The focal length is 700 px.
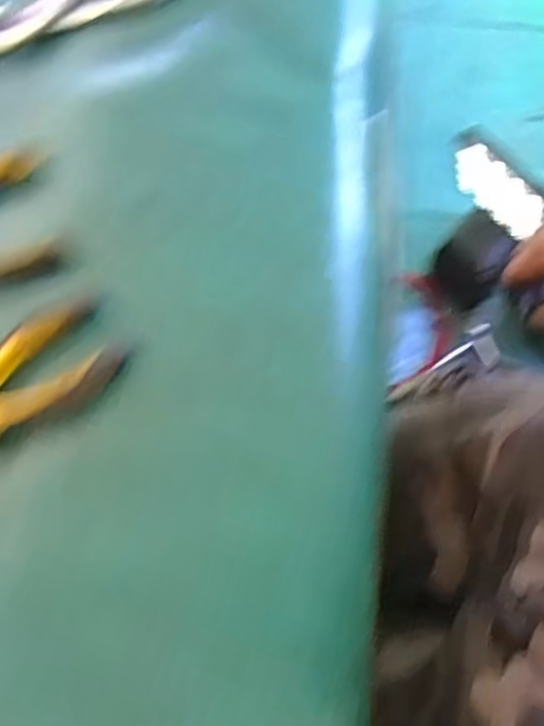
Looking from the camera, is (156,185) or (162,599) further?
(156,185)

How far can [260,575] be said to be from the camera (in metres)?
0.39

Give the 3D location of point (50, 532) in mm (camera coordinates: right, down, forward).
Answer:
(-120, 93, 388)

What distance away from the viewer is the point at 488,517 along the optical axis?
1.581 ft

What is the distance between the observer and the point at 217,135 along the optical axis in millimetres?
455

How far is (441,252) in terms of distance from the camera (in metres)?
0.77

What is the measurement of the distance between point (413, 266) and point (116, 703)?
1.994 ft

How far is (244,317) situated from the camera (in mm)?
421

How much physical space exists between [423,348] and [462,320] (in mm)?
69

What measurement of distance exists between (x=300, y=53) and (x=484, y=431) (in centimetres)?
29.6

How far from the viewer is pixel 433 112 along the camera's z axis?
35.15 inches

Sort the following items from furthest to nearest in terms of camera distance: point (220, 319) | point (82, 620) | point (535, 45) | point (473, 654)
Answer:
point (535, 45)
point (473, 654)
point (220, 319)
point (82, 620)

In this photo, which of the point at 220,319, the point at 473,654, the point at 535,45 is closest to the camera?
the point at 220,319

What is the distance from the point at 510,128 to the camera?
0.90 metres

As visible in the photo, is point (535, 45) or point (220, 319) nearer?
point (220, 319)

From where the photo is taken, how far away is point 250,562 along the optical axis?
1.279 feet

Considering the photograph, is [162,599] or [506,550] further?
[506,550]

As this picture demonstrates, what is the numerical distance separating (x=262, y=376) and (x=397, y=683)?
255 millimetres

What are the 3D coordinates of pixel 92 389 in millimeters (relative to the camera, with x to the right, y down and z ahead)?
(-100, 15, 405)

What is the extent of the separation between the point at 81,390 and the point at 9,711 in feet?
0.55

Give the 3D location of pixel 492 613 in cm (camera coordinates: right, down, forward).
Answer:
(15.1, 17.2, 46.3)

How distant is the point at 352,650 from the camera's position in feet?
1.22
